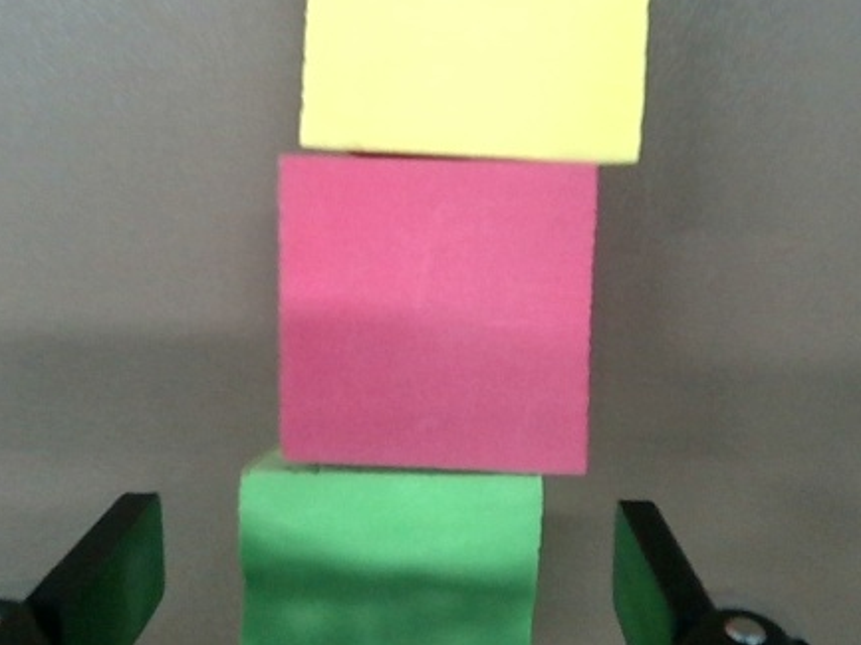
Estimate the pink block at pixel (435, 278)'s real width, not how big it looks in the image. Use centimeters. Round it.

My estimate is 5 cm.

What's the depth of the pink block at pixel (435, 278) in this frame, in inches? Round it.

I'd say 5 in.

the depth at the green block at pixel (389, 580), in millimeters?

142 mm or so.

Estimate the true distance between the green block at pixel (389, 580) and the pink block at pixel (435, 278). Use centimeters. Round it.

That's roughly 6 cm.

